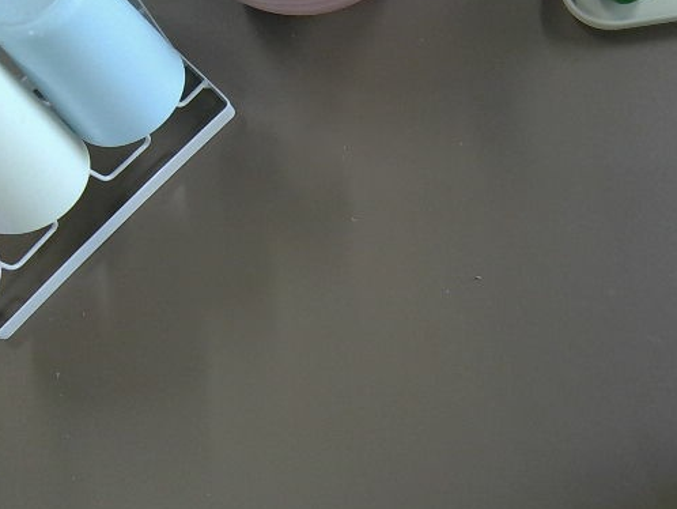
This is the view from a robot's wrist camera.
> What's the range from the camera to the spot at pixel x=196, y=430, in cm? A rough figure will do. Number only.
41
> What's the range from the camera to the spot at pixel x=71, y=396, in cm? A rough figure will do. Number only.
42
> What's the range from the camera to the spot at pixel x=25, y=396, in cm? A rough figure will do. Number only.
42
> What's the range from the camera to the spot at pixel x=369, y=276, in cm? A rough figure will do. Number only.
41
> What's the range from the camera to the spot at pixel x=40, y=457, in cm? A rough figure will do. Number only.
41
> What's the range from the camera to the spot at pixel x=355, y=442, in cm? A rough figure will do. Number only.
39
